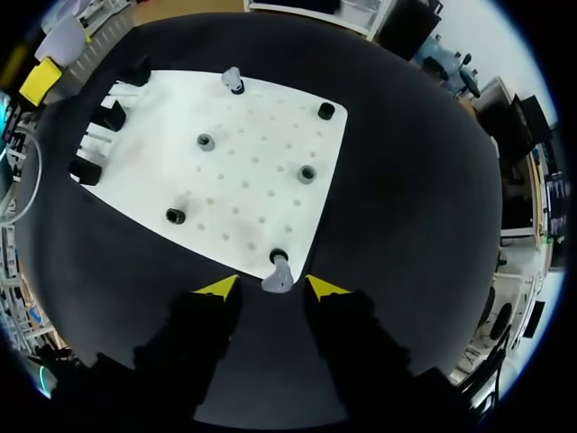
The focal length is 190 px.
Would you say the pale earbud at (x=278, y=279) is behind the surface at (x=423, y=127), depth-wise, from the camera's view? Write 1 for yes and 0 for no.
0
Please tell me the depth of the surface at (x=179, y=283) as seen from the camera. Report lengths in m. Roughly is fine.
The surface at (x=179, y=283) lies at roughly 0.13 metres from the camera.
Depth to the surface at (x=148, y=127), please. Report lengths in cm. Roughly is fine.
From where the picture was taken, the surface at (x=148, y=127) is about 14 centimetres away.
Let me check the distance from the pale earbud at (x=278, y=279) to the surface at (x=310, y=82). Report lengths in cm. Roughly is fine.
Measured in 3D, the distance from the pale earbud at (x=278, y=279) to the surface at (x=310, y=82) is 18 centimetres.
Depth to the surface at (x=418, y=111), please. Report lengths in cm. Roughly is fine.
In this image, the depth of the surface at (x=418, y=111) is roughly 16 centimetres.
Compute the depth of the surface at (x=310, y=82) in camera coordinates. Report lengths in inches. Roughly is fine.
The camera is separated from the surface at (x=310, y=82) by 6 inches.
